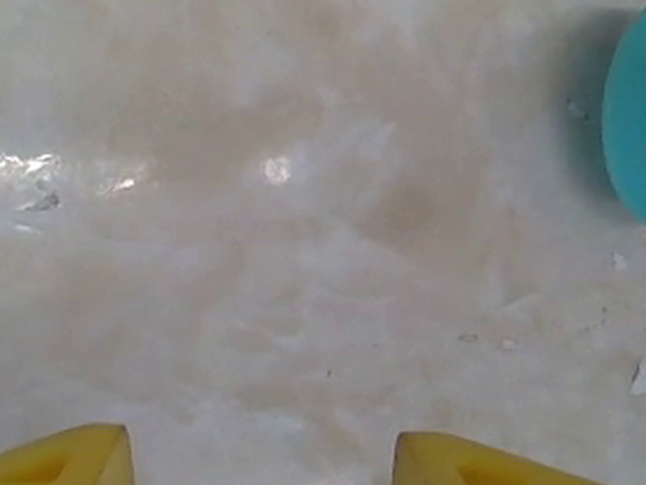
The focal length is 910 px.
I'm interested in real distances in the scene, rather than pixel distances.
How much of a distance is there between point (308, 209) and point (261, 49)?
0.046m

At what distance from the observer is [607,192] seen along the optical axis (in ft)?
1.034

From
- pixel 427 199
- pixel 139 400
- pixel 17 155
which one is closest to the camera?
pixel 17 155

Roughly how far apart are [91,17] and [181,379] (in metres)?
0.095

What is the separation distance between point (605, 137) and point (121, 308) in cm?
16.6

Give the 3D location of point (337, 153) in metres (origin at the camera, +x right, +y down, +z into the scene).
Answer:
(0.004, -0.025, 0.259)

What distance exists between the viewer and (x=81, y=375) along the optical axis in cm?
22.4

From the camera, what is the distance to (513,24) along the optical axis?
29.1 cm

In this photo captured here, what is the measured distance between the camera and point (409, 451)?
0.293ft

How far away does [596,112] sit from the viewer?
311mm

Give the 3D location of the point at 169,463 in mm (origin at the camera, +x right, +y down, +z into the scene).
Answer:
(-40, 56, 238)

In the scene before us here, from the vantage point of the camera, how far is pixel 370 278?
0.875ft

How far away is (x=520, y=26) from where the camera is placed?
0.292 meters

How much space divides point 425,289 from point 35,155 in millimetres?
123

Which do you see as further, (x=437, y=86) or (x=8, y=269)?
(x=437, y=86)

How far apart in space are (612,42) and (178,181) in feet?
0.548

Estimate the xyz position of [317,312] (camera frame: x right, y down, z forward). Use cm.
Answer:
(-0.2, 1.9, 25.8)

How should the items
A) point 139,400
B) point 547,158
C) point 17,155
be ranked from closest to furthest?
point 17,155 → point 139,400 → point 547,158

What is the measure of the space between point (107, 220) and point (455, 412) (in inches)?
4.91

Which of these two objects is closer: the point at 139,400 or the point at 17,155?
the point at 17,155

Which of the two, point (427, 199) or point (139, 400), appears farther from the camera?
point (427, 199)

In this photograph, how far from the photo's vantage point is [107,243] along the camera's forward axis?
0.740 feet

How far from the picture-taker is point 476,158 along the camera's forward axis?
0.285 meters
